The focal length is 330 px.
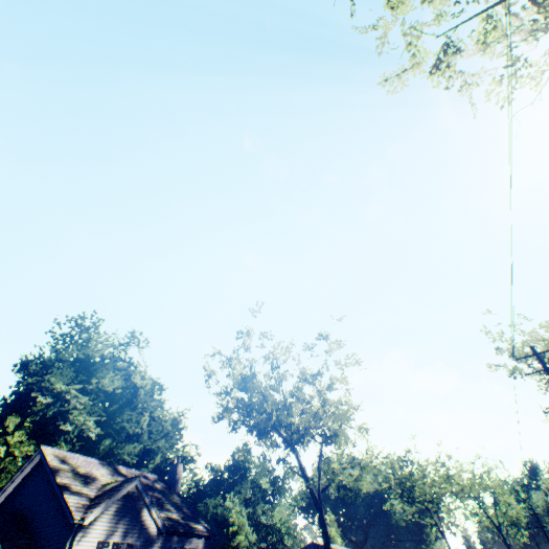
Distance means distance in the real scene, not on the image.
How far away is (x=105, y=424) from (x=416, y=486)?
51.9 meters

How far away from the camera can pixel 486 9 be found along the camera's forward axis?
9680 mm

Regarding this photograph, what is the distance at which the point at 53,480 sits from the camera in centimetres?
1865

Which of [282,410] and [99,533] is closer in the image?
[99,533]

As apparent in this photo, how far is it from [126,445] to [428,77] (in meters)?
55.0

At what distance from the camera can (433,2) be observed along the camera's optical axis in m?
9.87

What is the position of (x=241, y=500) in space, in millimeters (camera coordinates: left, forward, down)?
(6689, 67073, 45345)

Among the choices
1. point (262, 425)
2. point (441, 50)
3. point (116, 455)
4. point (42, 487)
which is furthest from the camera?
point (116, 455)

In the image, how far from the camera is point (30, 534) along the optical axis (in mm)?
17686

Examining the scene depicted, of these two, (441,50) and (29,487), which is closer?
(441,50)

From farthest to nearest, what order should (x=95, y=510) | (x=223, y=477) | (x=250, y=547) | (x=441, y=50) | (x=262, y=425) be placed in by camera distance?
(x=223, y=477) → (x=250, y=547) → (x=262, y=425) → (x=95, y=510) → (x=441, y=50)

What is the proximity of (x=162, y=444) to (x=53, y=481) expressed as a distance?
1571 inches

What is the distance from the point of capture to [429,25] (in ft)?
38.6

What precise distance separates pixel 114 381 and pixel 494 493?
85232 millimetres

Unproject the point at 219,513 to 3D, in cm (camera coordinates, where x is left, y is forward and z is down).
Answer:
(1073, 6497, 4654)

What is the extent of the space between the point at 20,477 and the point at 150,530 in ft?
28.8

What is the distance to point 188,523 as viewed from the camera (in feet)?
74.4

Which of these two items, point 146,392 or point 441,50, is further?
point 146,392

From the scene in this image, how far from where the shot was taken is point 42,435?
38.5m

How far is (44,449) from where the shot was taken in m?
20.7

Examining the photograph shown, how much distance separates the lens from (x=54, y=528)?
56.1 feet

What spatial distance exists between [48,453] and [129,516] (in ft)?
21.2

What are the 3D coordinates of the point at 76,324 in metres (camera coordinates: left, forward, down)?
(27.35, 46.46, 7.06)
